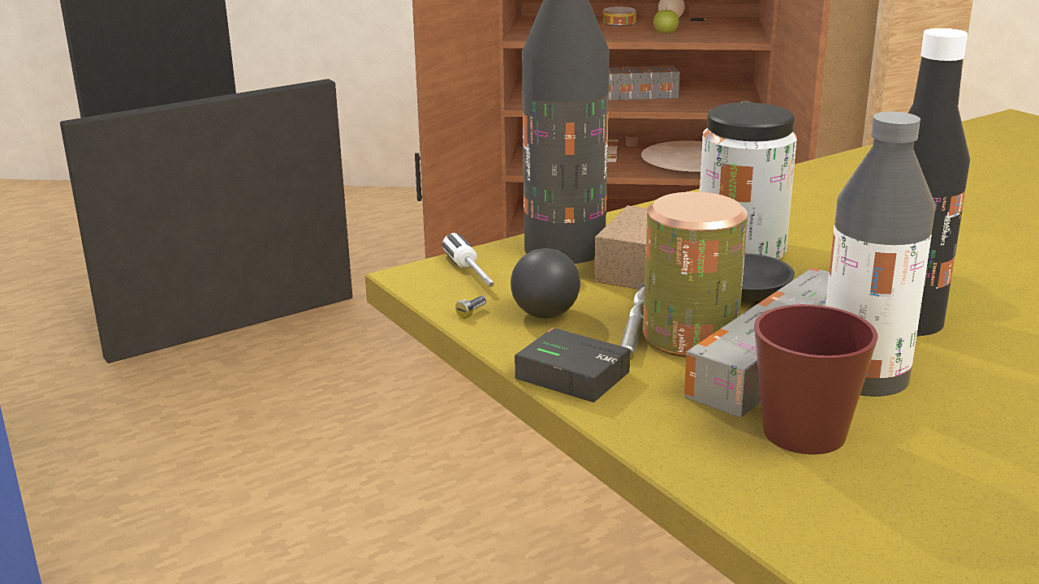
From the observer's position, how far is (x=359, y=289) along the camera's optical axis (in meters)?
3.090

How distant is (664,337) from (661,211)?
3.82 inches

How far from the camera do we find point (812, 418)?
723 millimetres

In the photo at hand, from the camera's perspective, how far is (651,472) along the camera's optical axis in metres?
0.723

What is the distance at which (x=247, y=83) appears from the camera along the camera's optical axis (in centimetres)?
375.6

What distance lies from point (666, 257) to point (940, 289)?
0.223 m

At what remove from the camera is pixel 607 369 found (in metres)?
0.809

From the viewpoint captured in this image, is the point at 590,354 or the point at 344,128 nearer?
the point at 590,354

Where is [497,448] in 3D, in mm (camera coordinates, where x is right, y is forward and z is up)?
(-44, 2349, -324)

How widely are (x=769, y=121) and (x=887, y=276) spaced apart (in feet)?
0.808

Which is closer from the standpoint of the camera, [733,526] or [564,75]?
[733,526]

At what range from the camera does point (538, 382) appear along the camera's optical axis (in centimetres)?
82.5

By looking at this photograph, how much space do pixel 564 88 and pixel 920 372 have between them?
0.369m

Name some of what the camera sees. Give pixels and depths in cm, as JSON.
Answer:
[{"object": "bottle", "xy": [884, 248], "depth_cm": 76.1}, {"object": "box", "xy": [572, 364], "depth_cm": 81.2}]

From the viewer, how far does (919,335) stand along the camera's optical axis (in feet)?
2.926

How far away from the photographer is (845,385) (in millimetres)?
712

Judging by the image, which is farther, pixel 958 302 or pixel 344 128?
pixel 344 128

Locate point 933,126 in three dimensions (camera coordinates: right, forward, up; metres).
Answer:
(0.303, 0.833, 0.122)
